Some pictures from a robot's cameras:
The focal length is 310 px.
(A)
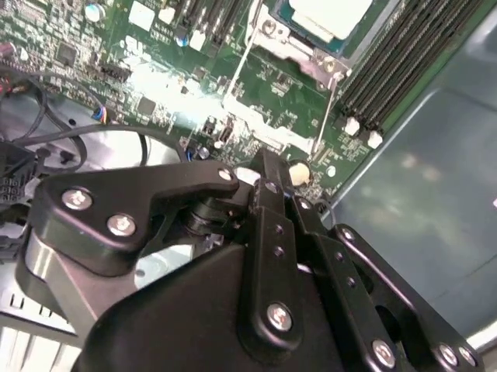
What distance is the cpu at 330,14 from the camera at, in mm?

It's about 182 millimetres away.

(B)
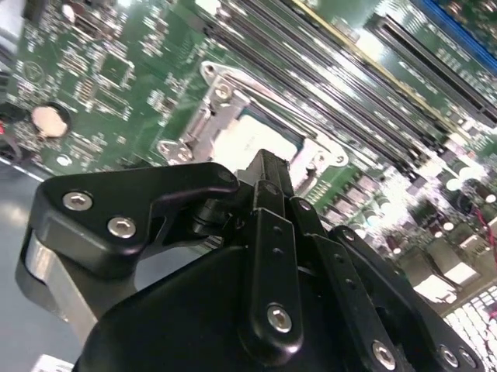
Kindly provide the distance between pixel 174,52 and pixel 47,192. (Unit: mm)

About 125 millimetres apart.

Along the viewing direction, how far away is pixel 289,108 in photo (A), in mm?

Roughly 221 millimetres from the viewpoint.

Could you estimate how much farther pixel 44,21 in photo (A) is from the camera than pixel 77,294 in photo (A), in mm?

Pixel 44,21 in photo (A) is farther by 129 millimetres.

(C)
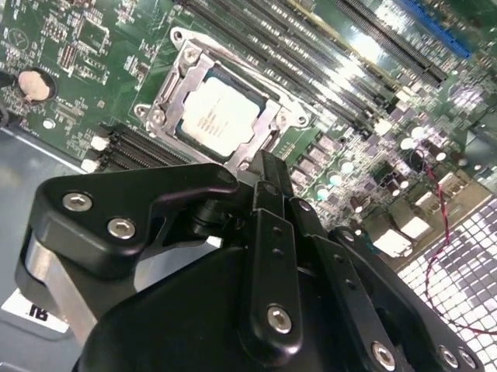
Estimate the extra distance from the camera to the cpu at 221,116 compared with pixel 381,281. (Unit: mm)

About 104 millimetres further away.

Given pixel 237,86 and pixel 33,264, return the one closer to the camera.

It looks like pixel 33,264 is nearer.

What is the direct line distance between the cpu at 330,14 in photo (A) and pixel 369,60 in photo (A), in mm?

I get 42 millimetres.

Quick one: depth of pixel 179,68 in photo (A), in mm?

I'd say 206 millimetres.

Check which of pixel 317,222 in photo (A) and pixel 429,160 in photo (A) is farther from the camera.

I think pixel 429,160 in photo (A).

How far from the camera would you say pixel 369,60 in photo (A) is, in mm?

I'd estimate 201 millimetres.

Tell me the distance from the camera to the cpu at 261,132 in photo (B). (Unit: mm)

The cpu at 261,132 in photo (B) sits about 180 millimetres away.

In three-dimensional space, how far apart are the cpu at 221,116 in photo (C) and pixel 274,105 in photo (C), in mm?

Straight line: 35 millimetres.

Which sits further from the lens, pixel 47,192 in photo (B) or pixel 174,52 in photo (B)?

Pixel 174,52 in photo (B) is the farther one.

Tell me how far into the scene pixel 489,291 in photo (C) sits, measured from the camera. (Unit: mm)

About 186 millimetres from the camera.

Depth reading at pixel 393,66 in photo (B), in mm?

165 millimetres or so.

